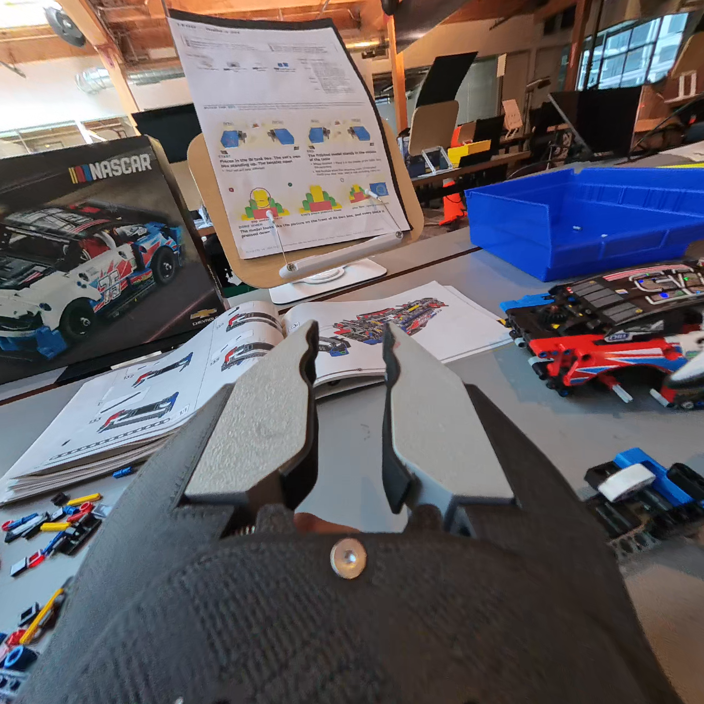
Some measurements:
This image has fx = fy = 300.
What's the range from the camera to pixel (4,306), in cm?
Looks like 40 centimetres.
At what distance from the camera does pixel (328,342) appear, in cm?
33 centimetres.
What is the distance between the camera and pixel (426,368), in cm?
Roughly 10 centimetres.
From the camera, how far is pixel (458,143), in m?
The camera is 4.43 metres from pixel (458,143).
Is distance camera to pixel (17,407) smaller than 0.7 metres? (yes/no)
yes
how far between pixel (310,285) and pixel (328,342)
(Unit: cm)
Estimated: 28 centimetres.
